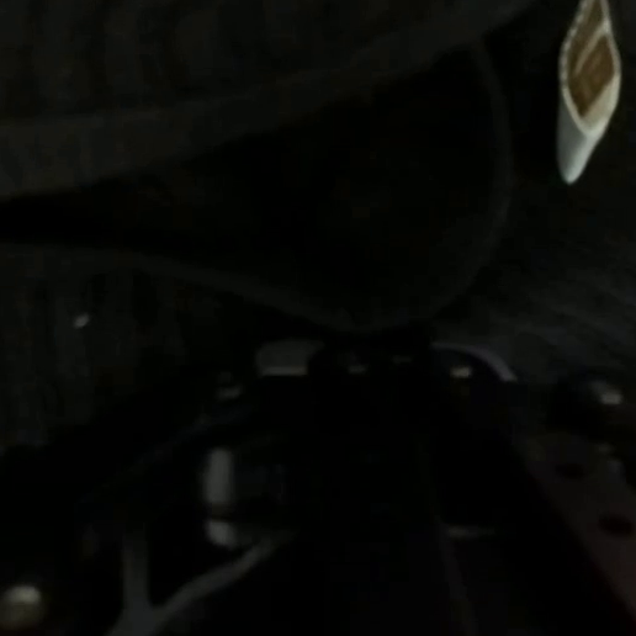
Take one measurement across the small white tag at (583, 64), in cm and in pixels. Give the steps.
True span ≈ 1.1 cm
Edges: (558, 64), (621, 65)
Span in the image = √((621 - 558)² + (65 - 64)²) = 63 px
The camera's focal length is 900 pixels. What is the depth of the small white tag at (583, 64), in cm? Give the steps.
Depth = focal length × true span / span in the image = 900 × 1.1 / 63 = 15.7 cm
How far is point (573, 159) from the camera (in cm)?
15.7
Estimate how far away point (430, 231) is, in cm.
15.2
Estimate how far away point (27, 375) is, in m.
0.13
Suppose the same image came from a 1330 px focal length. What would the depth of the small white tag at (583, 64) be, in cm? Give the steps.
Depth = focal length × true span / span in the image = 1330 × 1.1 / 63 = 23.2 cm
